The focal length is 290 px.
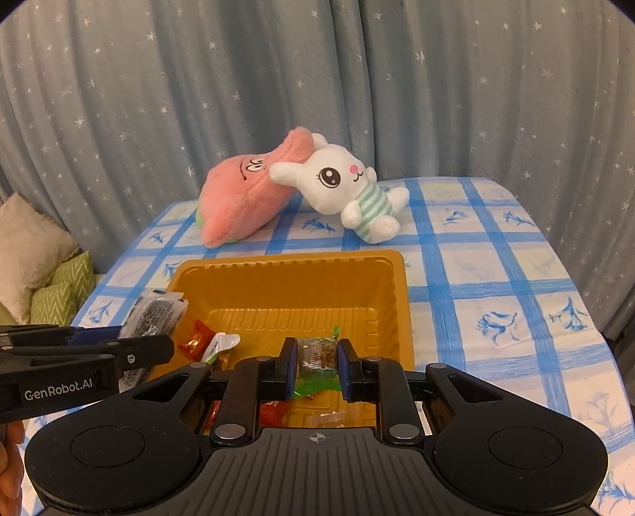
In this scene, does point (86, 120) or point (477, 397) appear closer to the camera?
point (477, 397)

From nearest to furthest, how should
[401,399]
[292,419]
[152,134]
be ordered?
[401,399] < [292,419] < [152,134]

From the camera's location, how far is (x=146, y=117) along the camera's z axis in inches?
22.23

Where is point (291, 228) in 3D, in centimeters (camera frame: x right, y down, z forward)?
(-4.4, -7.9, 49.9)

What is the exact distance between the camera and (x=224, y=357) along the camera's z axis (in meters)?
0.300

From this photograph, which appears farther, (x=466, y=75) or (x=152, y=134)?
(x=152, y=134)

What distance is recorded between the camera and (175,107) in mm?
548

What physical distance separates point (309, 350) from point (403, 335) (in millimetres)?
123

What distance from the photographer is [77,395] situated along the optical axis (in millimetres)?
80

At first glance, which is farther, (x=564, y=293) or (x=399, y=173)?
(x=399, y=173)

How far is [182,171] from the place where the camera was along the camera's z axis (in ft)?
2.176

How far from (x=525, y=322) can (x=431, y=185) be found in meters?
0.347

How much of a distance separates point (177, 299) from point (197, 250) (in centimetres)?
33.5

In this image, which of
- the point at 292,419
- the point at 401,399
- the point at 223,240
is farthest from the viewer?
the point at 223,240

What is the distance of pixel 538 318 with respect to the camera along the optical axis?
0.276m

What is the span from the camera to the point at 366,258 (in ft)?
0.989

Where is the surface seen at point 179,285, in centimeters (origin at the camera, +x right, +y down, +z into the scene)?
(-16.6, 1.3, 33.2)

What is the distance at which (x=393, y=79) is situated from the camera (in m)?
0.472

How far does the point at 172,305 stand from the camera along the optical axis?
0.185m

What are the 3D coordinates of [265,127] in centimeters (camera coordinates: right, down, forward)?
(-12.3, -35.0, 63.9)

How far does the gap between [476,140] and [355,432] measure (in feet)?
2.237

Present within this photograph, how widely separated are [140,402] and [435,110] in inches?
24.14

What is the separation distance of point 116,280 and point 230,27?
1.876 feet
